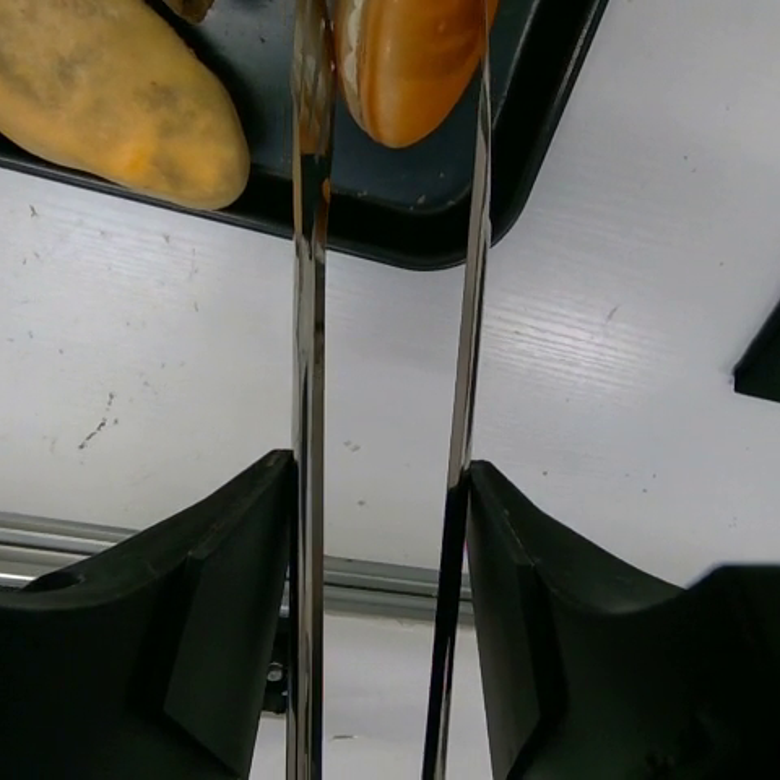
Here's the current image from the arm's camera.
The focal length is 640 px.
Which side edge of the image is the long bread at pixel (78, 98) not close to, right or left? Answer: right
Splitting the photo into two halves along a vertical line through the gripper, is the long bread at pixel (78, 98) missing from the left or right part? Answer: right
